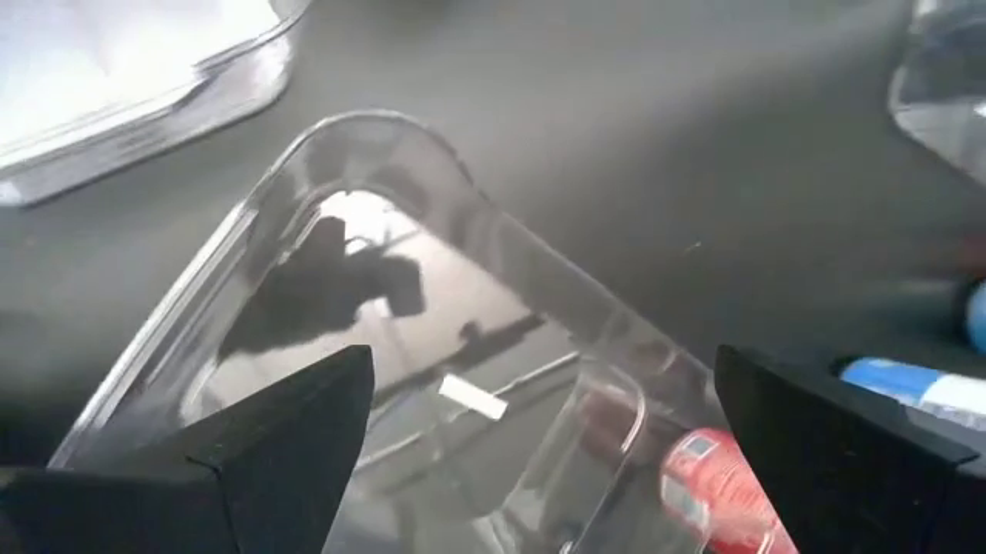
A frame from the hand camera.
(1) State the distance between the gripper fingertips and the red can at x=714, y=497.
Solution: It measures 216 millimetres.
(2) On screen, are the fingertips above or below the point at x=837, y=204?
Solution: The fingertips appear below the point at x=837, y=204 in the photo.
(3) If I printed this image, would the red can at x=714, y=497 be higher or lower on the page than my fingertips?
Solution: In the image, the red can at x=714, y=497 appears lower than the fingertips.
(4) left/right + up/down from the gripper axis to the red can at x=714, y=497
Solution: Shift 107 millimetres to the right and 147 millimetres down.
